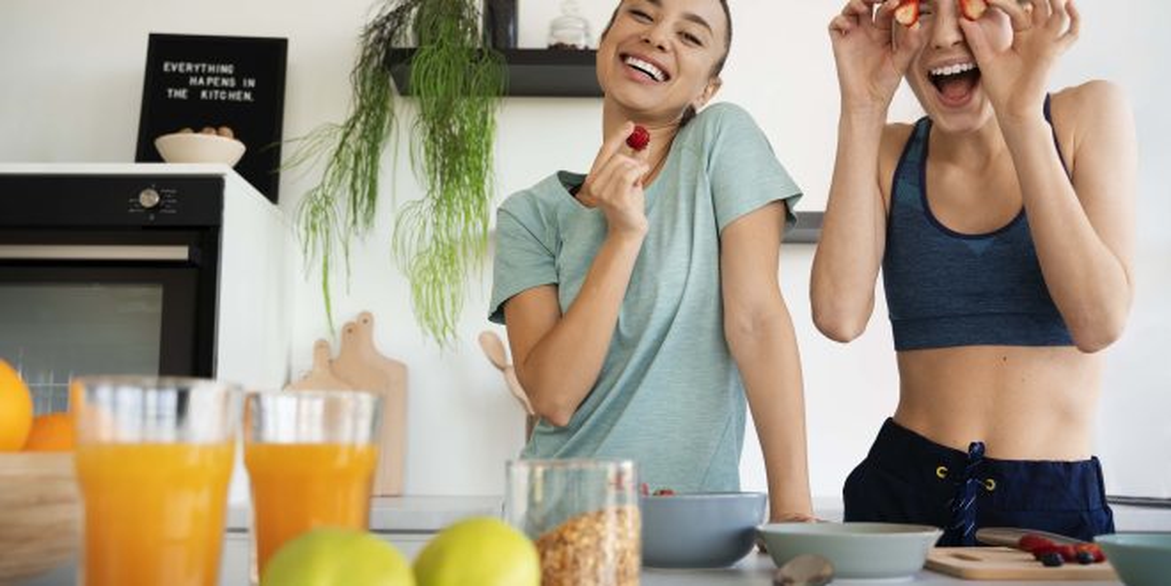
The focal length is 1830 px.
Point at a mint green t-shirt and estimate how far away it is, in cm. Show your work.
Location: (660, 302)
Endpoints: (643, 480), (685, 125)
Span in pixels = √((685 − 643)² + (480 − 125)²) = 357 px
True span ≈ 42.8 cm
Distance from the camera = focal length × true span ÷ span in pixels = 1830 × 42.8 ÷ 357 = 219.4 cm
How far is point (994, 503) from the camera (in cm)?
215.4
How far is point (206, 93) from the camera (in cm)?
365.2
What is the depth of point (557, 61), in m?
3.458
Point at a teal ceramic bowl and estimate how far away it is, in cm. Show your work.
Location: (854, 546)
Endpoints: (762, 537), (928, 551)
Span in pixels = √((928 − 762)² + (551 − 537)²) = 167 px
True span ≈ 15.0 cm
Distance from the camera = focal length × true span ÷ span in pixels = 1830 × 15.0 ÷ 167 = 164.4 cm
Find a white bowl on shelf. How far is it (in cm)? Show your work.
Location: (199, 148)
Endpoints: (155, 146), (243, 151)
Span in pixels = √((243 − 155)² + (151 − 146)²) = 88 px
True span ≈ 16.3 cm
Distance from the camera = focal length × true span ÷ span in pixels = 1830 × 16.3 ÷ 88 = 339.0 cm
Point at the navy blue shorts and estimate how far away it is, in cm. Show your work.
Location: (985, 483)
Endpoints: (847, 480), (1109, 508)
Span in pixels = √((1109 − 847)² + (508 − 480)²) = 263 px
True span ≈ 31.4 cm
Distance from the camera = focal length × true span ÷ span in pixels = 1830 × 31.4 ÷ 263 = 218.5 cm
